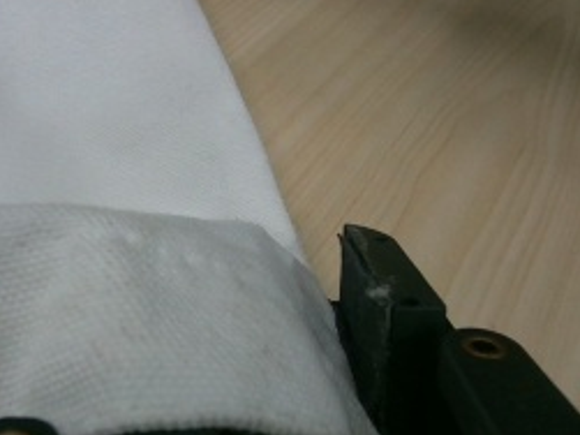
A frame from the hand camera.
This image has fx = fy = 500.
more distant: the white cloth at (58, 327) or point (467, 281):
point (467, 281)
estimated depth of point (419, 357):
72 mm
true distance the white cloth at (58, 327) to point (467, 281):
110 mm
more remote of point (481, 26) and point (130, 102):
point (481, 26)
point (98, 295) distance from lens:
70 mm
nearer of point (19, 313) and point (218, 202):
point (19, 313)
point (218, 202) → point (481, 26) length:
152 mm
